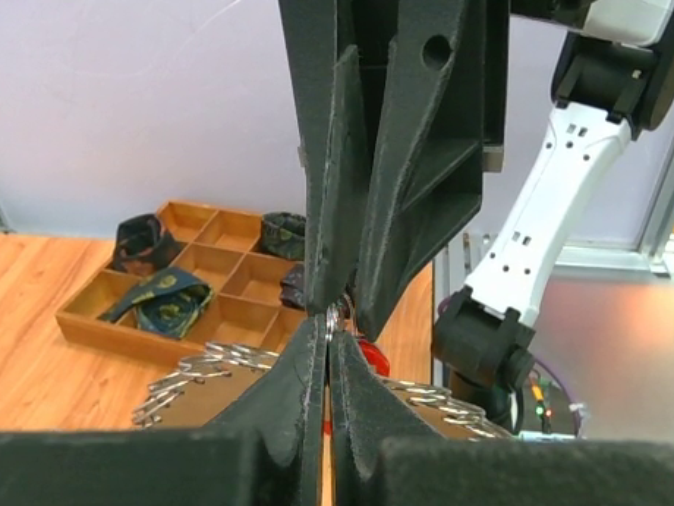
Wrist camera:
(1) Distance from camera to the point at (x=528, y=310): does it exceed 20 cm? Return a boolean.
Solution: true
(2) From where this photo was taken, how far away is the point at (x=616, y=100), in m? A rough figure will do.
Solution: approx. 0.48 m
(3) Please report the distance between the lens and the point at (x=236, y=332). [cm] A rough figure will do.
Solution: approx. 70 cm
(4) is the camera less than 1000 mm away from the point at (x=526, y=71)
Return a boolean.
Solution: true
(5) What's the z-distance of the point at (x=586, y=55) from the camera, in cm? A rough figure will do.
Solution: approx. 49 cm
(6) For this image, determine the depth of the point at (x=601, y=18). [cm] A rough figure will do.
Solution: approx. 39 cm
